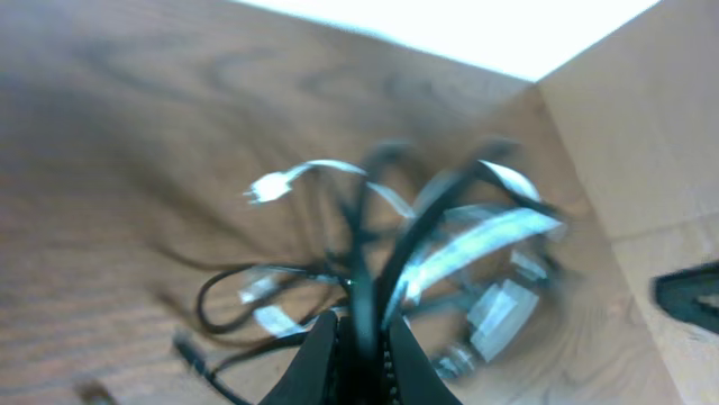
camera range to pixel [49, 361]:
20.5cm.
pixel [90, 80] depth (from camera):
27.1cm.
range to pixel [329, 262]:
34.4cm.
